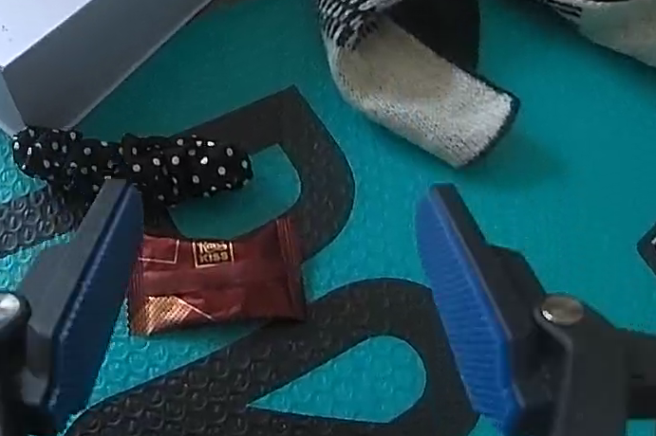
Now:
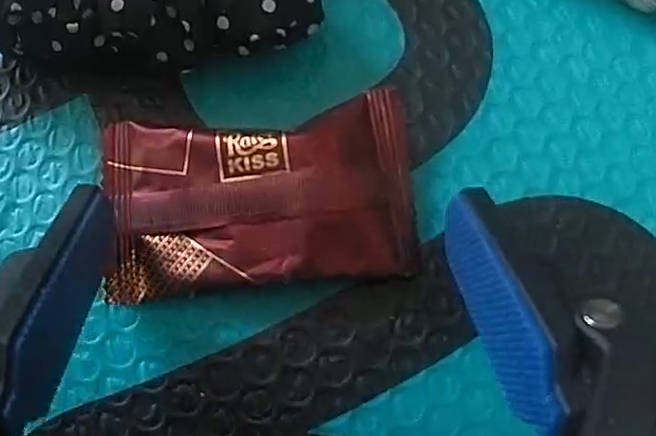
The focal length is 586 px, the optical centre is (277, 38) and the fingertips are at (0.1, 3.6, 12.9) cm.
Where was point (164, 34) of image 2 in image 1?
[161, 185]
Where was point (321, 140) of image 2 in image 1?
[251, 245]
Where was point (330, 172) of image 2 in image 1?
[257, 262]
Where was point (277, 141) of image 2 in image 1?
[227, 245]
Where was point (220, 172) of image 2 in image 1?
[195, 261]
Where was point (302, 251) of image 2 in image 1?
[241, 304]
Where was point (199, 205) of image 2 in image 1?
[183, 279]
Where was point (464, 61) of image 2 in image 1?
[336, 200]
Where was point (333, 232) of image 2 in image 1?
[258, 294]
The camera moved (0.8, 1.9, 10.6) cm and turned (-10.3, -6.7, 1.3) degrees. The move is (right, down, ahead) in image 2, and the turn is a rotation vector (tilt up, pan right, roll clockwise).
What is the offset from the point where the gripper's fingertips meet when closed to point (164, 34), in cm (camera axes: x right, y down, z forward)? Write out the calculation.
Match in image 1: (161, 185)
Lens distortion: small
Without the rotation = (161, 185) rotated by (10.3, 6.7, -1.3) degrees = (235, 77)
Parallax in x = 235 - 164 = 71 px
Pixels from centre = 235 - 277 = -42 px
Depth = (focal length × move right - pixels from centre × move ahead) / parallax = (586 × 0.8 - (-42) × 10.6) / 71 = (468.8 - (-445.2)) / 71 = 914 / 71 = 12.9 cm
Right of the camera = (x - centre x) × depth / focal length = (164 - 277) × 12.9 / 586 = -2.5 cm
Down from the camera = (y - centre y) × depth / focal length = (34 - 38) × 12.9 / 586 = -0.1 cm
Offset = (right, down, depth) - fingertips = (-2.5, -0.1, 12.9) - (0.1, 3.6, 12.9) = (-2.6, -3.7, 0.0) cm
Between the fingers? no
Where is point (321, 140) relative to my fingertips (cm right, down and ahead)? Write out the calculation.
Match in image 1: (251, 245)
Lens distortion: small
Without the rotation = (251, 245) rotated by (10.3, 6.7, -1.3) degrees = (323, 132)
Parallax in y = 132 - 140 = -8 px, too small to triangulate
Depth ≈ 12.5 cm
Right of the camera = (x - centre x) × depth / focal length = (321 - 277) × 12.5 / 586 = 0.9 cm
Down from the camera = (y - centre y) × depth / focal length = (140 - 38) × 12.5 / 586 = 2.2 cm
Offset = (right, down, depth) - fingertips = (0.9, 2.2, 12.5) - (0.1, 3.6, 12.9) = (0.8, -1.4, -0.4) cm
Between the fingers? maybe
